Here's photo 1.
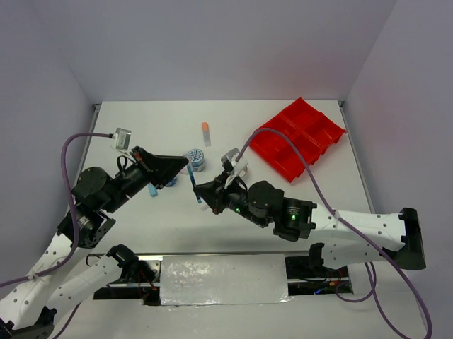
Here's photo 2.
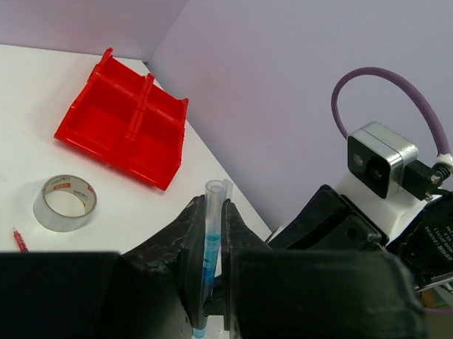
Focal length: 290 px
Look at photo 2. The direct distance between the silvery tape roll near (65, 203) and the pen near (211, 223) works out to 43.3 centimeters.
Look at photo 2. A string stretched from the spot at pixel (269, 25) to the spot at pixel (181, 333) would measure 81.8 centimeters.
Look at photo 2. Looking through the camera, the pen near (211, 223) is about 15.2 centimeters away.
